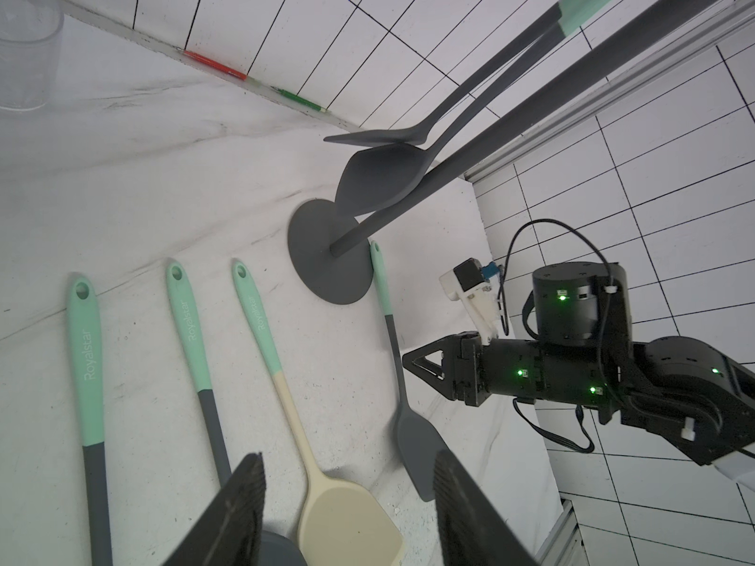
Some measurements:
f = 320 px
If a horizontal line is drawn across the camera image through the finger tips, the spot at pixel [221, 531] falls below it.
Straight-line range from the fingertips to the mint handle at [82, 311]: 24.2 centimeters.
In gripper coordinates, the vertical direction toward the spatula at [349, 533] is down.
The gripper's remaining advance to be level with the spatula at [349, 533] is 10.8 centimeters.
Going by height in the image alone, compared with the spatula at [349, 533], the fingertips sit higher.
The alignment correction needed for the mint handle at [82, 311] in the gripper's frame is 19.5 centimeters left and 3.5 centimeters down.
